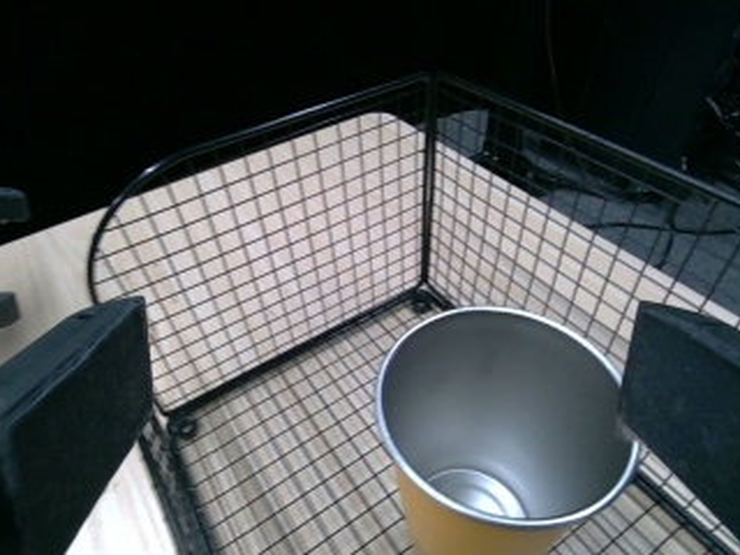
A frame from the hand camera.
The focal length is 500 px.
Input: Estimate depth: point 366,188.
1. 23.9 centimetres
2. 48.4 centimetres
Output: 2. 48.4 centimetres
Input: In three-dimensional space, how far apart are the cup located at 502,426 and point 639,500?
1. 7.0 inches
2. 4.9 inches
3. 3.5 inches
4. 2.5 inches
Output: 3. 3.5 inches
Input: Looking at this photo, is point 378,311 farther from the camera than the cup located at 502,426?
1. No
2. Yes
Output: 2. Yes
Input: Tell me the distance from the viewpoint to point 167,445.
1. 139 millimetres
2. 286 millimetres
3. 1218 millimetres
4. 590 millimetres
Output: 2. 286 millimetres
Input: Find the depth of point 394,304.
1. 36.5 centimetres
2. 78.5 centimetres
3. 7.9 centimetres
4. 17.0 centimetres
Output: 1. 36.5 centimetres
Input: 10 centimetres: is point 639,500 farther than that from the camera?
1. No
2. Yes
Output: 2. Yes
